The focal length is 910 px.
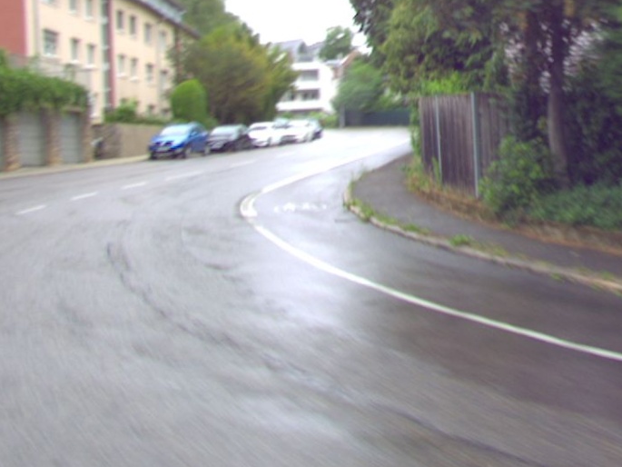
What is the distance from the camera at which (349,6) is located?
39580mm

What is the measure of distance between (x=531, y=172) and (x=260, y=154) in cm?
4047

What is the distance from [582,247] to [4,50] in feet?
121

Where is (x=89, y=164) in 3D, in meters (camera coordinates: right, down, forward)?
(-9.24, -3.00, 42.07)

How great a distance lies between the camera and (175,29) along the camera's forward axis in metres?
71.2

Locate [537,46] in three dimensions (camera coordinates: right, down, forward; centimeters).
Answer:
(336, -270, 1310)

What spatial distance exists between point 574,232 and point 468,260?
5.19 ft

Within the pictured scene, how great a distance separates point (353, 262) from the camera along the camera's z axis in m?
11.8

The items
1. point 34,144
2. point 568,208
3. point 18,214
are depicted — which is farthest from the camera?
point 34,144

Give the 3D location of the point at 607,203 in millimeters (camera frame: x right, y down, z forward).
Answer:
(3995, -354, 11828)

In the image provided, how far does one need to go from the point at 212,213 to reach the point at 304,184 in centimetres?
639

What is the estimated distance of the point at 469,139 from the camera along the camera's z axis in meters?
15.4

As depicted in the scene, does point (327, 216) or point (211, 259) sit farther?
point (327, 216)

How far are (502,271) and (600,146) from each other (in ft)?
12.8

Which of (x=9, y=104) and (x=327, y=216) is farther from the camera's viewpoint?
(x=9, y=104)

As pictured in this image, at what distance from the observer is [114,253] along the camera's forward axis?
13827mm

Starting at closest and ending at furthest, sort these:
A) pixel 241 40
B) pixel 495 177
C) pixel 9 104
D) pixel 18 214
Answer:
pixel 495 177 < pixel 18 214 < pixel 9 104 < pixel 241 40

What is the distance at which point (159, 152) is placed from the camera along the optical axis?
43.0m

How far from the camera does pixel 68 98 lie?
3973cm

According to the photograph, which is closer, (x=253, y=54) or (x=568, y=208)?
(x=568, y=208)

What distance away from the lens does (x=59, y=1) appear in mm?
52390

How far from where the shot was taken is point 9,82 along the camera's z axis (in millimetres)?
35585

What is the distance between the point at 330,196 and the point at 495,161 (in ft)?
22.4
